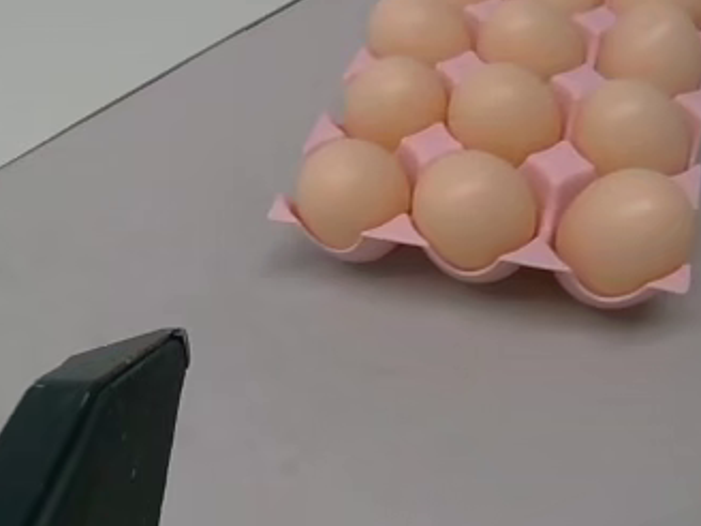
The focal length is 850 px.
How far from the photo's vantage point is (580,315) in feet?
0.890

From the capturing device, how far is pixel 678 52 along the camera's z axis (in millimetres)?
310

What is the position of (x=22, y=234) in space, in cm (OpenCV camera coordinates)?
(-12.5, -1.1, 32.5)

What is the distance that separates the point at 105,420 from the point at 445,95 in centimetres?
24.6

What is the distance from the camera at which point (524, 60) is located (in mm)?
321

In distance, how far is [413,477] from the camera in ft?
0.762

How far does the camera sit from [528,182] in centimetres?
28.4

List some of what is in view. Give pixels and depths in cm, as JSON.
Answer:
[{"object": "carton", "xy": [567, 176], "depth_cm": 27.9}]

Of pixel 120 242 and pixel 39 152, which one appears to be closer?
pixel 120 242

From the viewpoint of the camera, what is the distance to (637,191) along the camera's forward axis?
0.258 metres

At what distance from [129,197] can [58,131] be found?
6.3cm

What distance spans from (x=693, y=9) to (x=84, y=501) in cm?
33.4

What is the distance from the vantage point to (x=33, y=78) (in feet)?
1.343

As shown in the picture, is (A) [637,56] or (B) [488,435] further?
(A) [637,56]

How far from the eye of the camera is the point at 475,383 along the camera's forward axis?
25.4 cm

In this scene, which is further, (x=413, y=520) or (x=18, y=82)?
(x=18, y=82)

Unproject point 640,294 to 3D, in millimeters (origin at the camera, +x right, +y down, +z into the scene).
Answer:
(89, 10, 255)

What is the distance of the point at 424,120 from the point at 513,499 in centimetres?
13.8
